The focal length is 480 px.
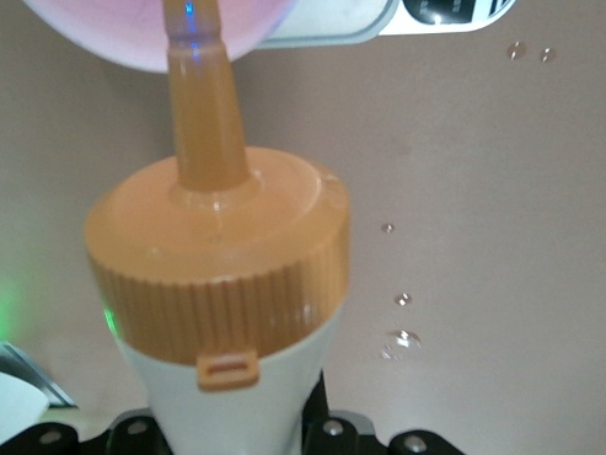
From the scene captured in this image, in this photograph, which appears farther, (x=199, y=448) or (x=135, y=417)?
(x=135, y=417)

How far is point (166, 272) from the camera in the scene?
0.072m

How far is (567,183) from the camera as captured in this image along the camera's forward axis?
316 mm

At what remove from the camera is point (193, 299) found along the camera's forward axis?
0.072m

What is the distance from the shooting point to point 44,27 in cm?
24.4

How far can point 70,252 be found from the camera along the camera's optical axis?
38.9cm

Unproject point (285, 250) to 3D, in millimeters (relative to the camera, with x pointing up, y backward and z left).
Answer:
(-4, -75, 3)

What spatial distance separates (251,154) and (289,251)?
31 millimetres

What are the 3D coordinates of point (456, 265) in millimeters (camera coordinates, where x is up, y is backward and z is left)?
(-30, -384, -122)

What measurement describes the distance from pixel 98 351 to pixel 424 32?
46.8cm

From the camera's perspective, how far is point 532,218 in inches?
13.41

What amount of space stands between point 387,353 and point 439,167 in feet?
0.834

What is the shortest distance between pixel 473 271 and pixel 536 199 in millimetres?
85

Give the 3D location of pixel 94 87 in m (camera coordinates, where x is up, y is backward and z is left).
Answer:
(0.082, -0.271, 0.122)

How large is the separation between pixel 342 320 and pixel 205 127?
1.283 feet

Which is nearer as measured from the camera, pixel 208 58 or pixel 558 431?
pixel 208 58

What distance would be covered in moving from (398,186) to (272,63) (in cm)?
12.1

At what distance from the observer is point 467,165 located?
0.307 m

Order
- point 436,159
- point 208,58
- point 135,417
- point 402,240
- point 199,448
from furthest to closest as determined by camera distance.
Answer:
1. point 402,240
2. point 436,159
3. point 135,417
4. point 199,448
5. point 208,58

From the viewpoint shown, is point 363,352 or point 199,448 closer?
point 199,448

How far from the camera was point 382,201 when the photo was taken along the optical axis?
13.11 inches

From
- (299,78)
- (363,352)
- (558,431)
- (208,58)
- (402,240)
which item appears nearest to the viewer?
(208,58)

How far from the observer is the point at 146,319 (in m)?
0.075
